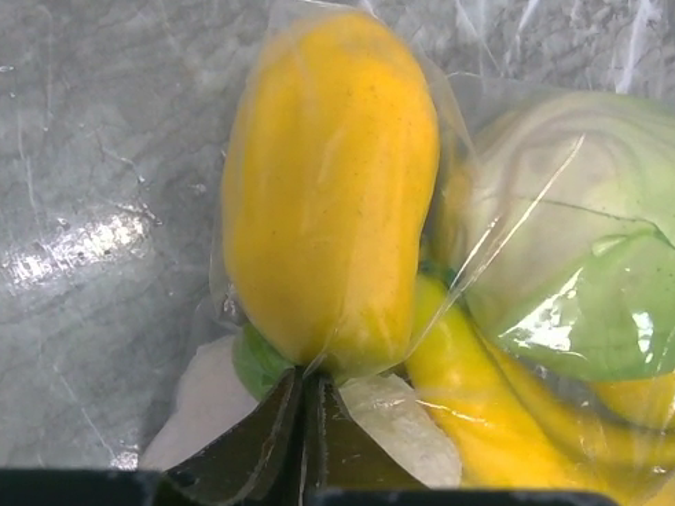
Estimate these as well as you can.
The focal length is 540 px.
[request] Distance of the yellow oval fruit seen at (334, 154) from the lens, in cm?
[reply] Its depth is about 14.9 cm.
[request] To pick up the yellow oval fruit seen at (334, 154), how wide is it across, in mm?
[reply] Around 62 mm across.
